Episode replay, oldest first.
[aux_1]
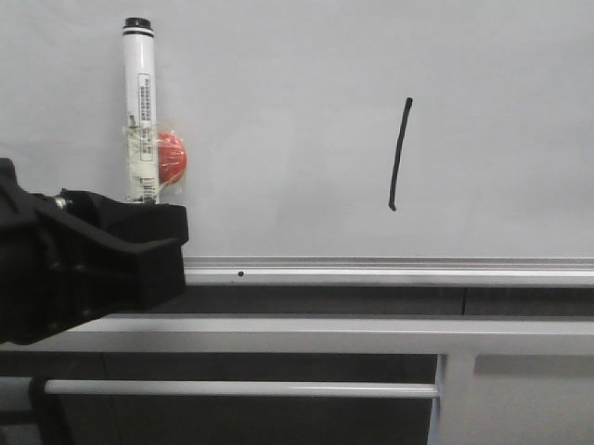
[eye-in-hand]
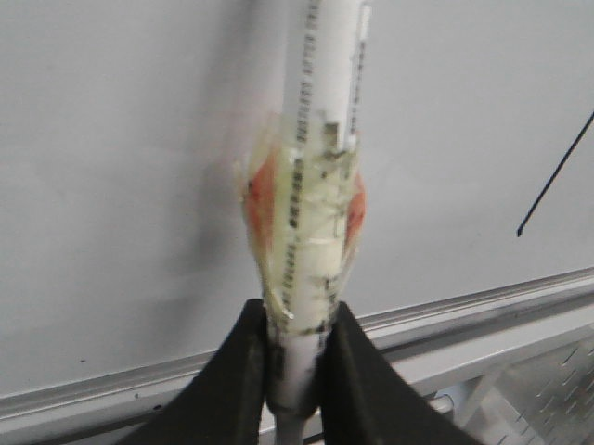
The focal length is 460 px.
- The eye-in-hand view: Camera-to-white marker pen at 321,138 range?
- 8.1 centimetres
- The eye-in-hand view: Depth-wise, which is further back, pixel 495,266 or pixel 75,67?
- pixel 495,266
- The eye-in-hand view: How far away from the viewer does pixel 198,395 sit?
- 7.2 centimetres
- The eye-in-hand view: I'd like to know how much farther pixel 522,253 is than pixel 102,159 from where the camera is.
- 11.3 centimetres
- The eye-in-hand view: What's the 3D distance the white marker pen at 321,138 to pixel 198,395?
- 4.7 centimetres
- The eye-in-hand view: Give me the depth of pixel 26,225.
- 10.2 centimetres
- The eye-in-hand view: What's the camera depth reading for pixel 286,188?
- 8.7 centimetres
